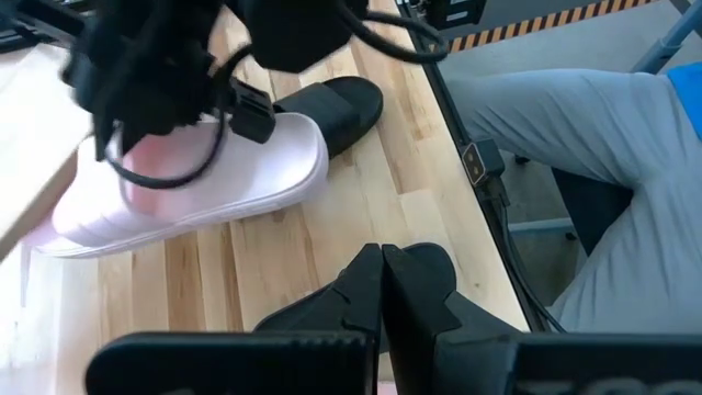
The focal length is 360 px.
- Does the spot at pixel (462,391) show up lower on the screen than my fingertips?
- yes
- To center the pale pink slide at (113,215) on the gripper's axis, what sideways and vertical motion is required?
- left 7.3 in, down 1.7 in
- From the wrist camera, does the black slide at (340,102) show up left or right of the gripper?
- left
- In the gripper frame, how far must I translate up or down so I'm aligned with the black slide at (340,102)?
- up 0.7 in
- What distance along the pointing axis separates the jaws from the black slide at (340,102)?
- 15.0 in
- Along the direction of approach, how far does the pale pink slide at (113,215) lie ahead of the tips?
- 5.6 in
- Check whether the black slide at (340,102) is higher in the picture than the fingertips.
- yes
